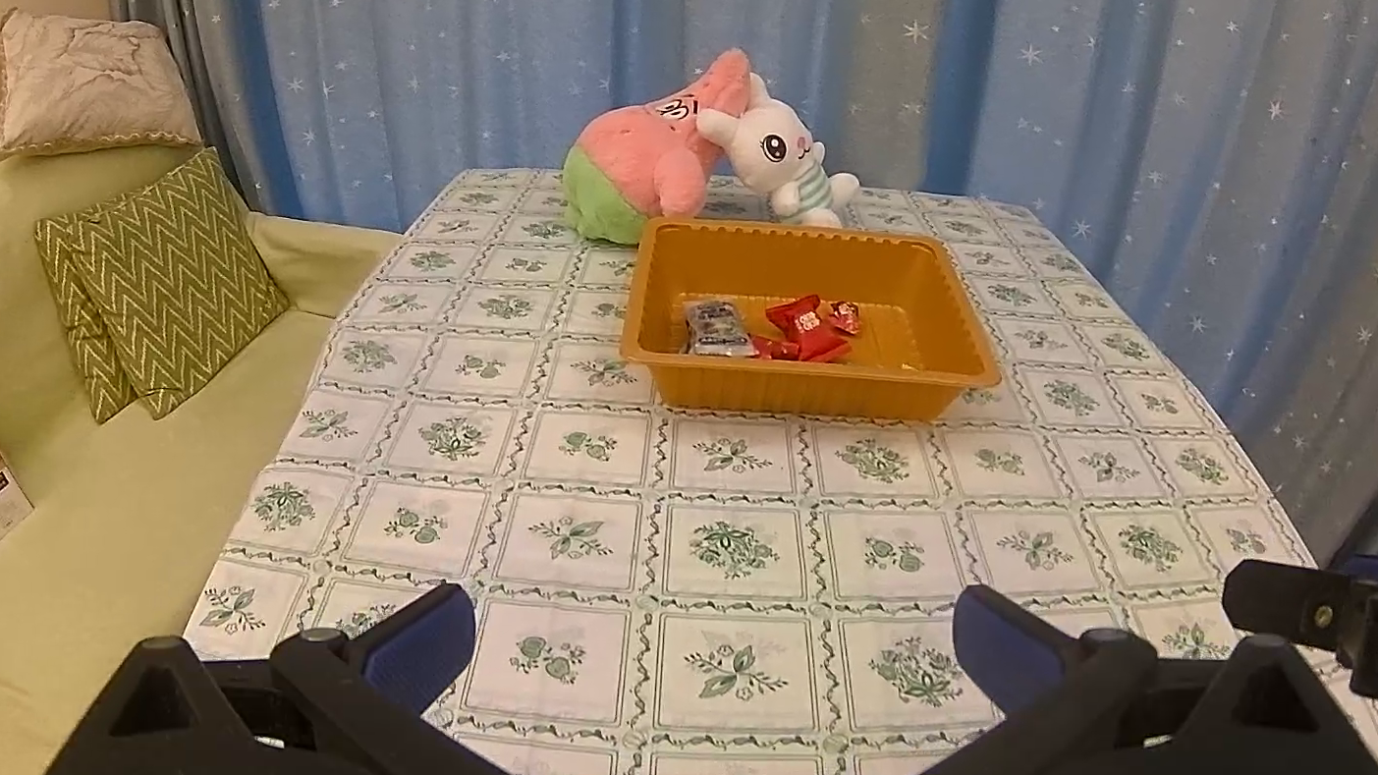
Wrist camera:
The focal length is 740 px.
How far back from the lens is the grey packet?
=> 543 mm.
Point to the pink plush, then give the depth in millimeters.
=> (647, 160), 677 mm
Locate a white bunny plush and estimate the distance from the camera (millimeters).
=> (786, 154), 715 mm
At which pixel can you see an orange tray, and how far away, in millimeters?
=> (815, 386), 514 mm
